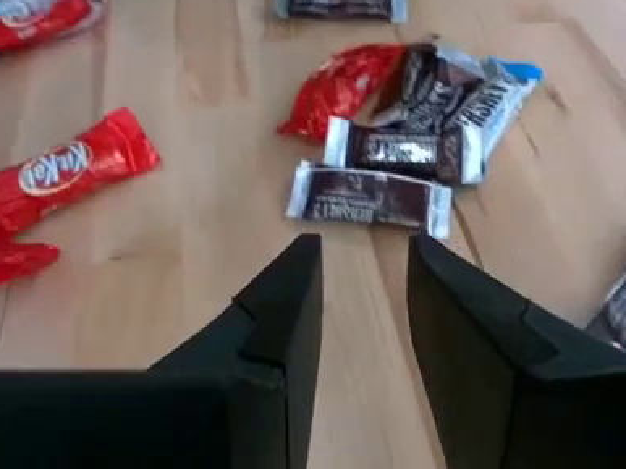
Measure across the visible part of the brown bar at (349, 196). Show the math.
Actual size ≈ 7.6 cm
Edge pixels: (291, 188), (449, 211)
Size in the image = √((449 - 291)² + (211 - 188)²) = 160 px
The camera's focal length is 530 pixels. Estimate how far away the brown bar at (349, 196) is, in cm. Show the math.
Depth = focal length · actual size / size in the image = 530 · 7.6 / 160 = 25.2 cm
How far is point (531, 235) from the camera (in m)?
0.25
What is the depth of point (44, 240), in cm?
25.0
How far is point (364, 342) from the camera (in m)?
0.22
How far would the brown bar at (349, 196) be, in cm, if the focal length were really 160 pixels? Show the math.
Depth = focal length · actual size / size in the image = 160 · 7.6 / 160 = 7.6 cm
